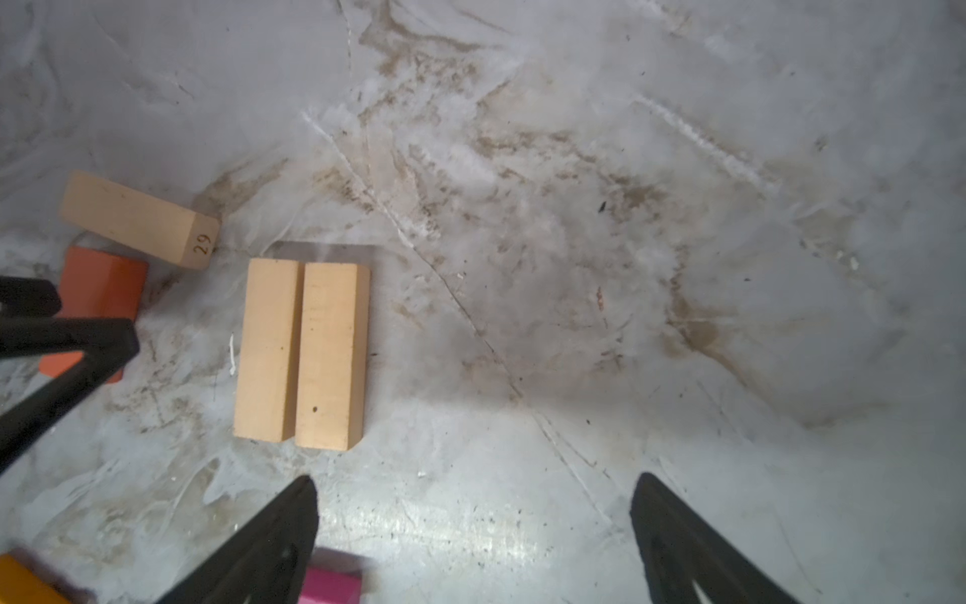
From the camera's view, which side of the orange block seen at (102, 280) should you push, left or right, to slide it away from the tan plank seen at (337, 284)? right
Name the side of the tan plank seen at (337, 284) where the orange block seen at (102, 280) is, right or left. left
